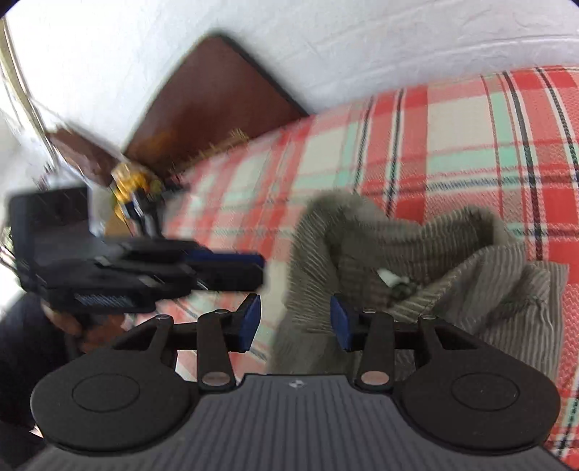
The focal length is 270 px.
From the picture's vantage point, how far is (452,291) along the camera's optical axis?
12.7cm

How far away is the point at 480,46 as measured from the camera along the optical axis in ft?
0.707

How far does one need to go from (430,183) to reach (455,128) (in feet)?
0.262

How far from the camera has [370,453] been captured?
35 mm

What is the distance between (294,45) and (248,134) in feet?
0.810

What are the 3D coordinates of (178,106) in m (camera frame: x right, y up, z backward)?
(-0.264, 0.296, -0.524)

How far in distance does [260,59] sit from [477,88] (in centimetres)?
33.2

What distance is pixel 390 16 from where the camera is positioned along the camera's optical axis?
0.780ft

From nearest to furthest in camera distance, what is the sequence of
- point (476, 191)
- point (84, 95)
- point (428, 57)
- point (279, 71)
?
1. point (476, 191)
2. point (428, 57)
3. point (279, 71)
4. point (84, 95)

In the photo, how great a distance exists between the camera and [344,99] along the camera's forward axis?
40.0 cm

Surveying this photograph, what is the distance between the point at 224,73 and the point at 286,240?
1.031 feet

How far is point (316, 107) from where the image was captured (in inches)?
17.25

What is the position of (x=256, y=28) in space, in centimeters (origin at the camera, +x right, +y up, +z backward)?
(-5.7, 31.4, -31.5)

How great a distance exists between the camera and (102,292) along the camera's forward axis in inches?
4.77

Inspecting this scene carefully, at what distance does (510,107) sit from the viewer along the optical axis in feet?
0.674

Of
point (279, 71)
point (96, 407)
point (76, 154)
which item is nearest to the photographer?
point (96, 407)

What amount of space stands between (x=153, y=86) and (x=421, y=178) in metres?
0.593

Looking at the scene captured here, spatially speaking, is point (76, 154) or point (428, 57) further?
point (76, 154)

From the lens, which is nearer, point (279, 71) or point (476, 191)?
point (476, 191)

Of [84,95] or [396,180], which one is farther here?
[84,95]

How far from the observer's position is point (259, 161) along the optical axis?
0.532 meters

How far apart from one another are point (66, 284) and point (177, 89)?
50.6 centimetres

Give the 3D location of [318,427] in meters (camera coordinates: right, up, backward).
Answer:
(0.005, -0.037, -0.043)
